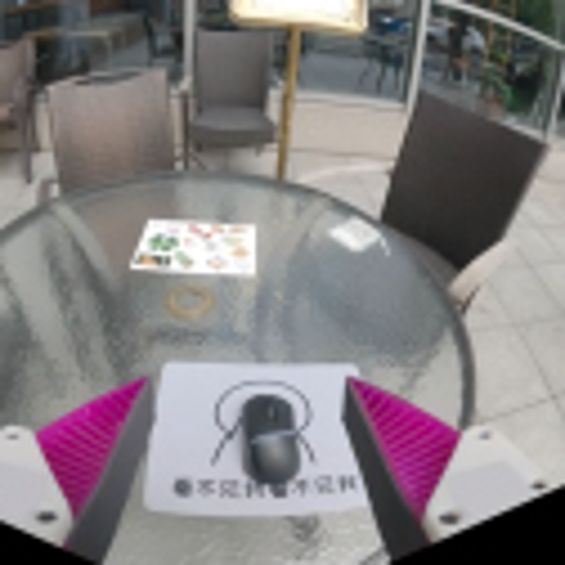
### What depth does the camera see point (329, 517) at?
37.2 cm.

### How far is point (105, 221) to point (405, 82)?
286.7 cm.

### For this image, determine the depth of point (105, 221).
73.8 cm.

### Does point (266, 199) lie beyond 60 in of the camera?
Nope.

